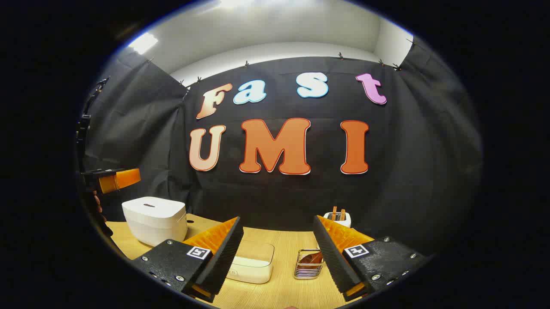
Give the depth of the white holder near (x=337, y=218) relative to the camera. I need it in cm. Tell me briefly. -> Close to 49.4 centimeters.
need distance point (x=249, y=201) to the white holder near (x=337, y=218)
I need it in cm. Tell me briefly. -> Around 43.3 centimeters, point to point.
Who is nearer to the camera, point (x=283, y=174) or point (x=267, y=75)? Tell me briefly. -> Closer: point (x=283, y=174)
